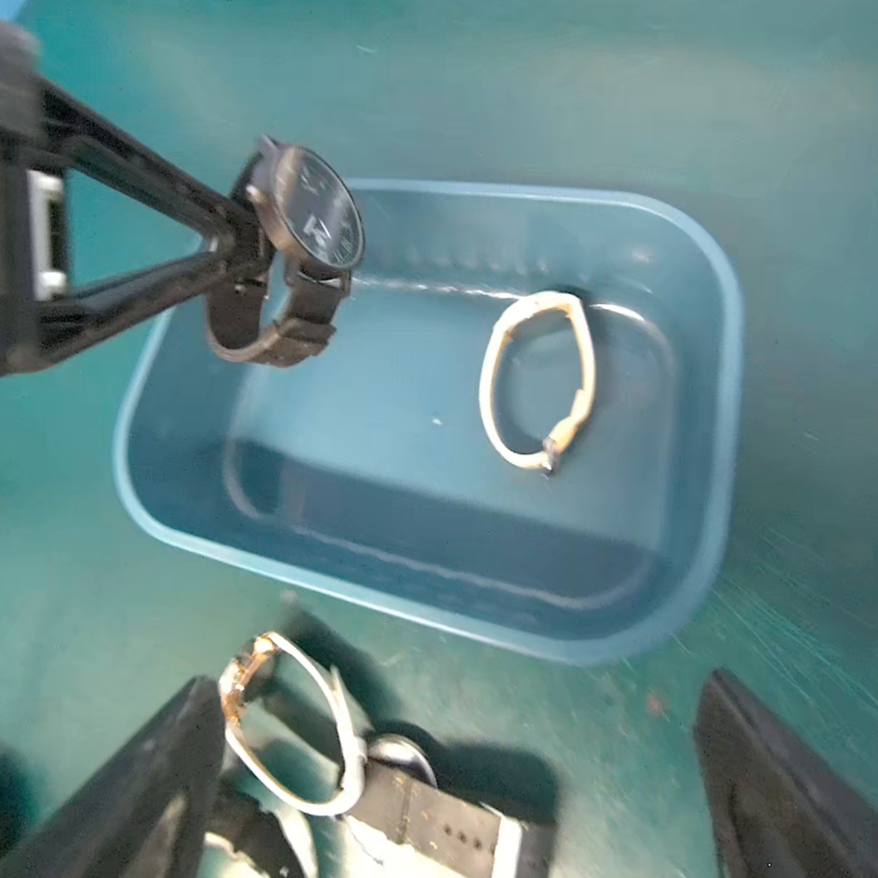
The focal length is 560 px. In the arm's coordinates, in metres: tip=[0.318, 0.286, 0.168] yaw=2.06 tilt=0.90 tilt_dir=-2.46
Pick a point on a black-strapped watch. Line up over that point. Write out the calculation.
Black-strapped watch: at (304, 203)
Where the gripper would land: (531, 696)
Gap right in the image: about -0.052 m
Gap up in the image: about 0.136 m
Image right, in the arm's axes = (cos(yaw), sin(yaw)) = (cos(2.06), sin(2.06)) = (-0.470, 0.883)
Image up, in the arm's axes = (-sin(yaw), cos(yaw)) = (-0.883, -0.470)
Move = gap right * image right + gap up * image up = -0.052 * (-0.470, 0.883) + 0.136 * (-0.883, -0.470) = (-0.096, -0.110) m
Target = tip + move = (0.318, 0.286) + (-0.096, -0.110) = (0.222, 0.176) m
Length of the move = sqrt((-0.096)^2 + (-0.110)^2) = 0.146 m
Lined up to begin with (within 0.02 m)? 0.146 >= 0.02, so no
